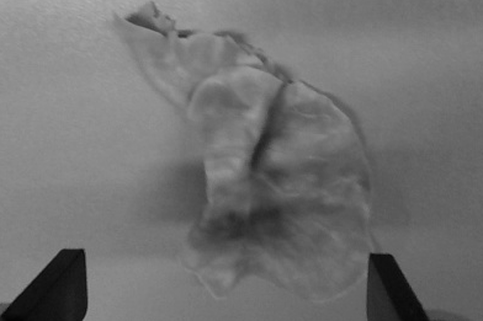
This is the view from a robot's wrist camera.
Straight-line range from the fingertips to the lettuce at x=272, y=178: 0.05 metres.
